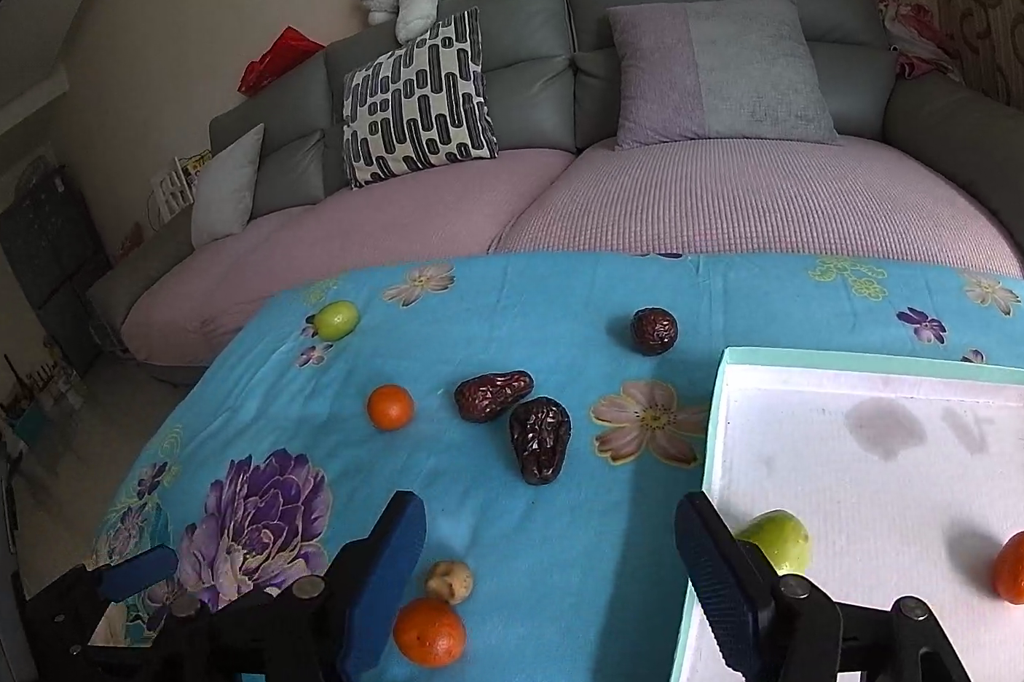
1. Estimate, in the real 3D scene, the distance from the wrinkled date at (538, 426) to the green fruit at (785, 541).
15.0 centimetres
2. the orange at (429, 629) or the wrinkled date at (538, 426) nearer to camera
the orange
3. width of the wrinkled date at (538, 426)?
3.4 centimetres
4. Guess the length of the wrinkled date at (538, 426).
4.8 centimetres
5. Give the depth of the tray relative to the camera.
19.3 centimetres
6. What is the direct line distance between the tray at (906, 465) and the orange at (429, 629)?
27.1 centimetres
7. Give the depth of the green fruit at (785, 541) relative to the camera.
15.9 centimetres
